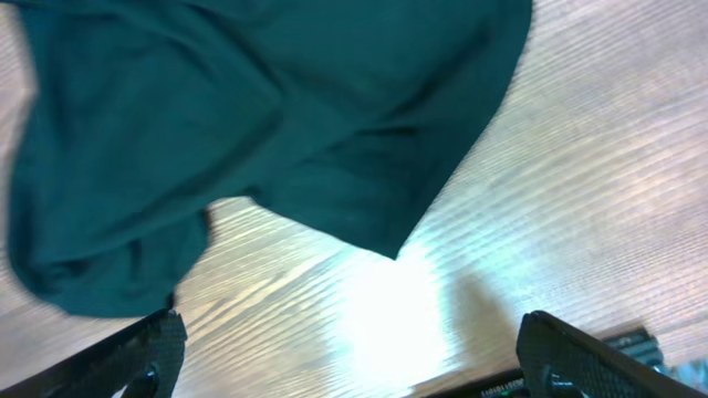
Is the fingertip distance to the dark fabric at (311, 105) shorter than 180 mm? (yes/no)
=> no
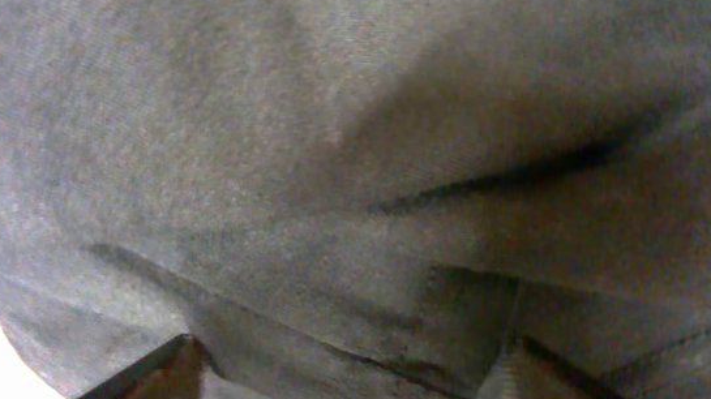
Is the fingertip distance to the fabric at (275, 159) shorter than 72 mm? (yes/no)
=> yes
